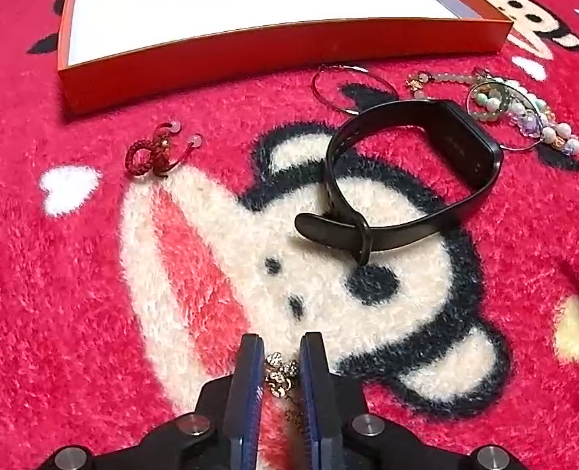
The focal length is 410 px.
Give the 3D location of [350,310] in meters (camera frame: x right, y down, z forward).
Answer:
(0.021, 0.026, 0.139)

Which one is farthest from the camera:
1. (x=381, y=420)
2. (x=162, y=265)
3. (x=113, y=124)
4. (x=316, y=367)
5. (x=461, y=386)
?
(x=113, y=124)

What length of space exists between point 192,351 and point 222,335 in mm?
11

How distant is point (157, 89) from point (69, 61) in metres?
0.08

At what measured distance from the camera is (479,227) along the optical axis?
16.1 centimetres

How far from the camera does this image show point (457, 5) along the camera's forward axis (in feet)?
0.94

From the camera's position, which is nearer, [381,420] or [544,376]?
[381,420]

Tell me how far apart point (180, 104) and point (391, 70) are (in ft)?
0.42

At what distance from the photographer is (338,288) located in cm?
14.3

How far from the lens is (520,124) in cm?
21.0

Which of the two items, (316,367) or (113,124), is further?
(113,124)

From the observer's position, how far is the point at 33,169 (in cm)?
16.9

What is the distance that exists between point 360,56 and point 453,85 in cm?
6.1

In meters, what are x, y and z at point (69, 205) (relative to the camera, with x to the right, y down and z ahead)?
(-0.094, -0.013, 0.157)

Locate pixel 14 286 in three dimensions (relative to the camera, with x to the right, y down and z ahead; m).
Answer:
(-0.108, 0.020, 0.133)

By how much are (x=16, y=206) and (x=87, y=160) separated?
0.134 ft

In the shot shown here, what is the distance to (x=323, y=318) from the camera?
0.448 feet

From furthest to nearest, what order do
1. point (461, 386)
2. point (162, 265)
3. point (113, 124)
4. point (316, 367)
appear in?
point (113, 124) > point (162, 265) > point (461, 386) > point (316, 367)

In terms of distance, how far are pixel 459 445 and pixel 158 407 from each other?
0.323 feet

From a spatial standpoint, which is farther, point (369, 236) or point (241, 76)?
point (241, 76)

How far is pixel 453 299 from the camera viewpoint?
0.14 meters

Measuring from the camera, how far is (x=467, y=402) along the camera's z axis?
0.12m

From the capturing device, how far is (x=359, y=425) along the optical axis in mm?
75
